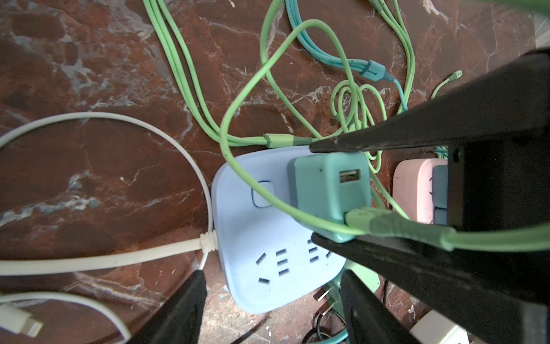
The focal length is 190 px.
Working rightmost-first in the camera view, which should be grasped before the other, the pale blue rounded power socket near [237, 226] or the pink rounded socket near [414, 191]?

the pink rounded socket

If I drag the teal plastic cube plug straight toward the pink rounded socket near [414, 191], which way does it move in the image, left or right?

right

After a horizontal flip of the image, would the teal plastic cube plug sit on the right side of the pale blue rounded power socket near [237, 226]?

no

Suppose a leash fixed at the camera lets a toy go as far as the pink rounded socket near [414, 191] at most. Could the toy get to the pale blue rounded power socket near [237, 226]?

yes

